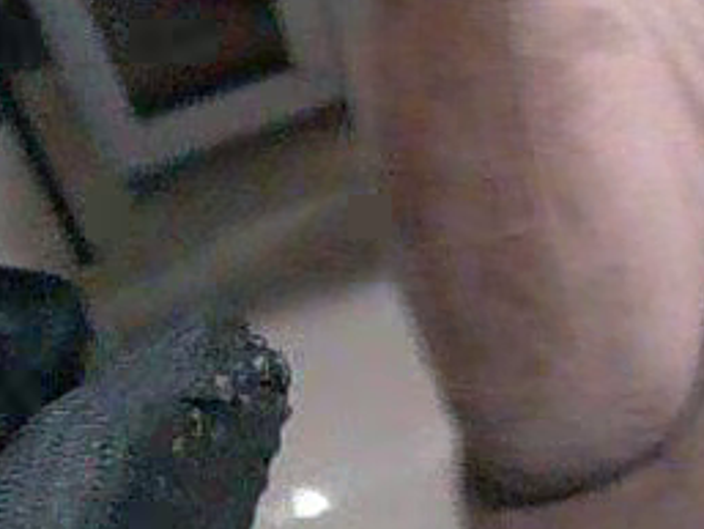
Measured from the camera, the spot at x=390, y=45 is 55.8 centimetres away.
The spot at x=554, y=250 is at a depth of 53.6 centimetres.
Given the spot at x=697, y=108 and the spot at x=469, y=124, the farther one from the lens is the spot at x=697, y=108.
